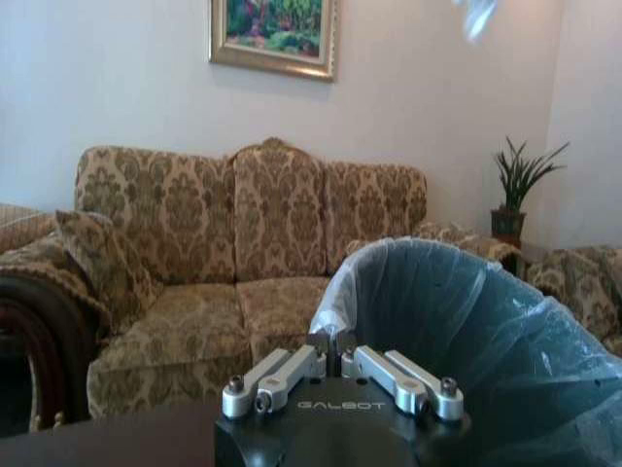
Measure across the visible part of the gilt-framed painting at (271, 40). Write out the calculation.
Physical size ≈ 81.4 cm
Edges: (208, 40), (335, 40)
Apparent size = 335 − 208 = 127 px
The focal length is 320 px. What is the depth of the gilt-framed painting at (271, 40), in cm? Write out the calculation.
Depth = focal length × physical size / apparent size = 320 × 81.4 / 127 = 205.1 cm
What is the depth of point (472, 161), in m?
2.686
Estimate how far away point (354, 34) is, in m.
2.178
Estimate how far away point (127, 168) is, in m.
1.538
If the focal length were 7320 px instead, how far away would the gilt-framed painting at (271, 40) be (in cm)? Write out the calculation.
Depth = focal length × physical size / apparent size = 7320 × 81.4 / 127 = 4691.7 cm
